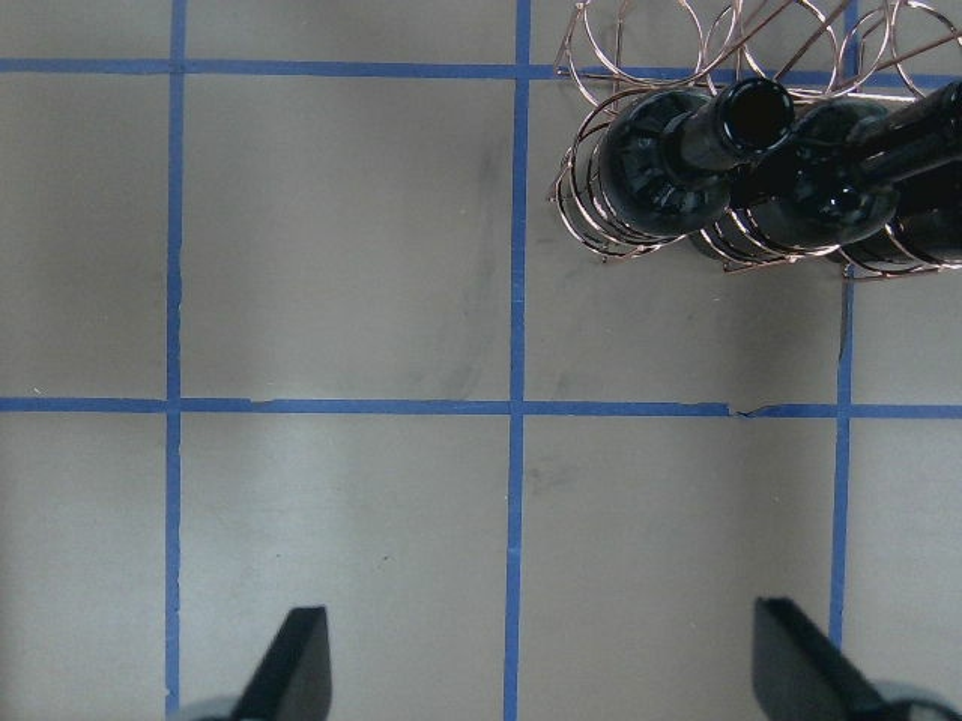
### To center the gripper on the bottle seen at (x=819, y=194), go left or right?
right

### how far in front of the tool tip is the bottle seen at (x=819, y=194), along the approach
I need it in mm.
183

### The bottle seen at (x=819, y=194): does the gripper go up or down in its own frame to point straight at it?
up

